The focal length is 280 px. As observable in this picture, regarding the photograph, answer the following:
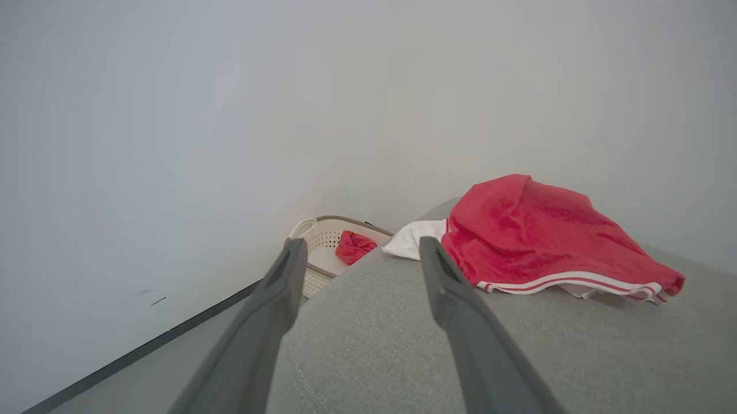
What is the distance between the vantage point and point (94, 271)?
458mm

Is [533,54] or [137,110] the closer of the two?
[137,110]

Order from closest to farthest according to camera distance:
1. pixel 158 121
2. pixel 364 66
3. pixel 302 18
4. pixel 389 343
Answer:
pixel 389 343
pixel 158 121
pixel 302 18
pixel 364 66

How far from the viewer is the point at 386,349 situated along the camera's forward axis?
25.6 cm

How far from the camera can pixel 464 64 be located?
2.274ft

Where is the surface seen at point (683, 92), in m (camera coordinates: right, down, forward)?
(0.571, -0.231, 0.483)

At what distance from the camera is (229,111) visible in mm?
548

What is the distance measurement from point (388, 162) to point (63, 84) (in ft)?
2.472

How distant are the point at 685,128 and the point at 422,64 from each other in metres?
0.574

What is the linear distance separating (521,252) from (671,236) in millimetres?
513

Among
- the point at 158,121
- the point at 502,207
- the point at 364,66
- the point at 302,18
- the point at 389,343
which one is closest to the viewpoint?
the point at 389,343

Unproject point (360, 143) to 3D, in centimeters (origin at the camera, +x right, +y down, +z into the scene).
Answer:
(-2.9, -24.1, 90.6)

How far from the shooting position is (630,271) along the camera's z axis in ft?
0.927

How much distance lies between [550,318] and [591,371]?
54 millimetres

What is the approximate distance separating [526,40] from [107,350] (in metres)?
1.060

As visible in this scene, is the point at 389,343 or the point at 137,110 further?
the point at 137,110

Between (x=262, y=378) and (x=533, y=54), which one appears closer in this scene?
(x=262, y=378)

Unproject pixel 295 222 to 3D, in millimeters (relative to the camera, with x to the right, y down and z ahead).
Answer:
(-210, 10, 802)

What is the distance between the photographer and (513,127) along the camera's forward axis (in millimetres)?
682

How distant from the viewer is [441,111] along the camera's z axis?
77.3cm

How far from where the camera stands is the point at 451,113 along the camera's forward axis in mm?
758

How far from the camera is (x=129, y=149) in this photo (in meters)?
0.442

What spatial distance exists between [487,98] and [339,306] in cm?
63.9
